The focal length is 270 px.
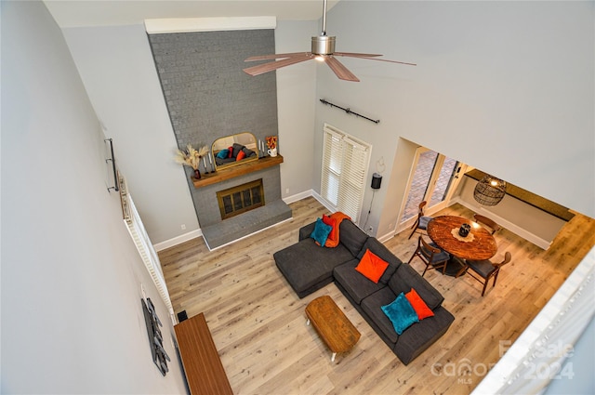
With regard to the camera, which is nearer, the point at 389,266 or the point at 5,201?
the point at 5,201

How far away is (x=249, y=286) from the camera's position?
17.0ft

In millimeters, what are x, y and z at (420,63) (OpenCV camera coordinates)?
(1756, -1908, 3904)

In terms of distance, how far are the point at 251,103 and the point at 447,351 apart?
5.52 metres

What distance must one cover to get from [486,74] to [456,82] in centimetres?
37

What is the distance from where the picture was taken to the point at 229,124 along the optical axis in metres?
5.47

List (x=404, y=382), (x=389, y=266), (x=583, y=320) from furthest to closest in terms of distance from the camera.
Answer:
(x=389, y=266) > (x=404, y=382) > (x=583, y=320)

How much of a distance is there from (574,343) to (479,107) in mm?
3048

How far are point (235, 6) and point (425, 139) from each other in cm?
358

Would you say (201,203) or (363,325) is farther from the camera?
(201,203)

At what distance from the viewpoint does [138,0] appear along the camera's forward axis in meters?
3.49

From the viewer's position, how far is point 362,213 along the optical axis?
6.09m

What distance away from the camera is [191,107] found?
4.93 metres

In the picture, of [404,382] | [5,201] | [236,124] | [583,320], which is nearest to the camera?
[5,201]

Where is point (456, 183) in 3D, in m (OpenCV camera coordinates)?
(3.96, -0.35, 6.80)

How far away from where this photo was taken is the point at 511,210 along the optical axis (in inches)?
249

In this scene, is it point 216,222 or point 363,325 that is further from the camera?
point 216,222

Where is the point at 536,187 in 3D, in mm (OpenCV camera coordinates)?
(2755, -118, 3152)

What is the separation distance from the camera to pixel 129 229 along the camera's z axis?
339 centimetres

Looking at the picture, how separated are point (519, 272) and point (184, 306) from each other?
6439mm

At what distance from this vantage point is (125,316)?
175 cm

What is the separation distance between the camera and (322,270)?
16.4 feet

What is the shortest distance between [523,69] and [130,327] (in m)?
4.35
